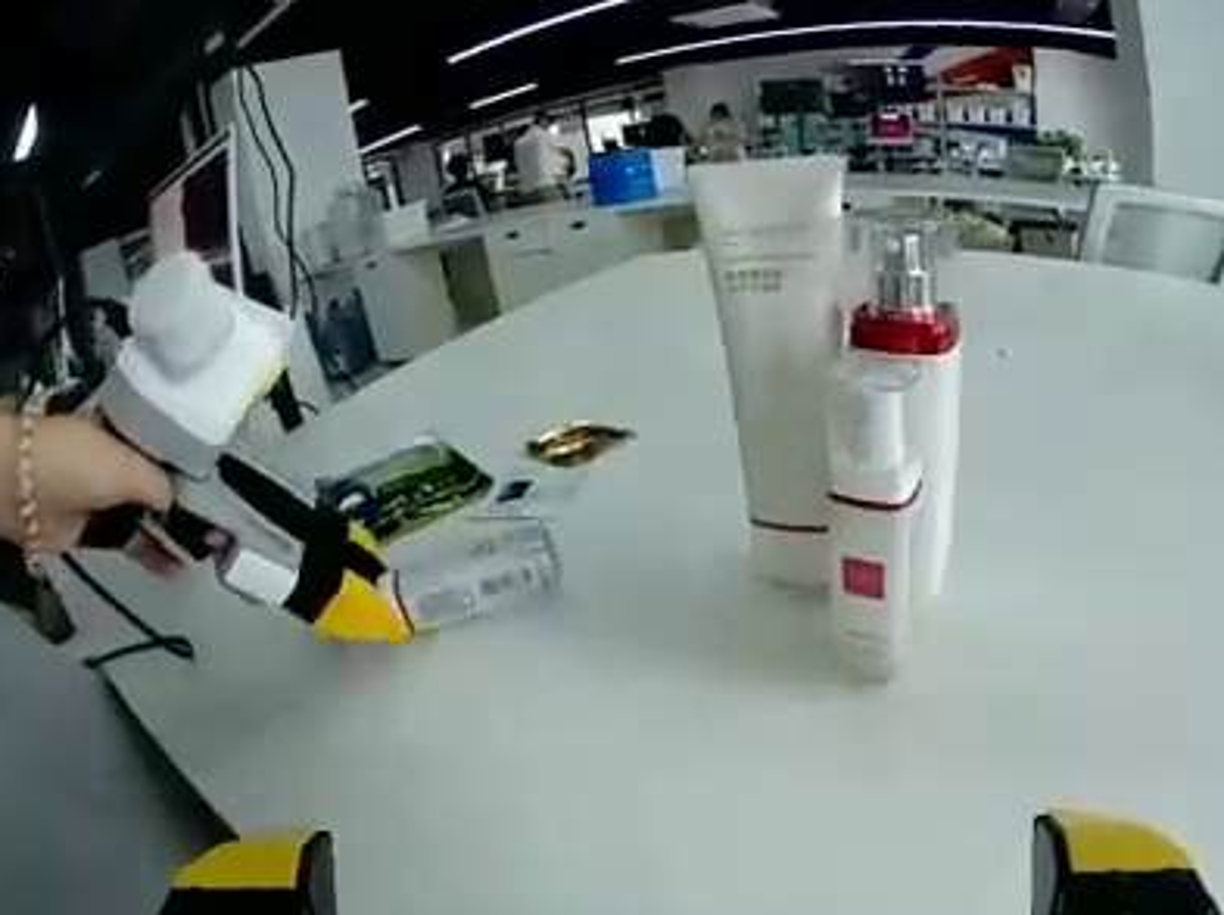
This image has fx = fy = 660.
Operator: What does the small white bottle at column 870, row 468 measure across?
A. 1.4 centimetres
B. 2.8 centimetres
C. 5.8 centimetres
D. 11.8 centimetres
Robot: B
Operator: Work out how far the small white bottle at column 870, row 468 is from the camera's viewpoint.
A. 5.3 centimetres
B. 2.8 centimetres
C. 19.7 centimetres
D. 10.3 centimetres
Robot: C
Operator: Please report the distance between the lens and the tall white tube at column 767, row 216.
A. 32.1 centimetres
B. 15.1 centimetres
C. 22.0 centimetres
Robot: C
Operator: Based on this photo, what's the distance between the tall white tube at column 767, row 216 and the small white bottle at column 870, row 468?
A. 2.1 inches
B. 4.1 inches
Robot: B
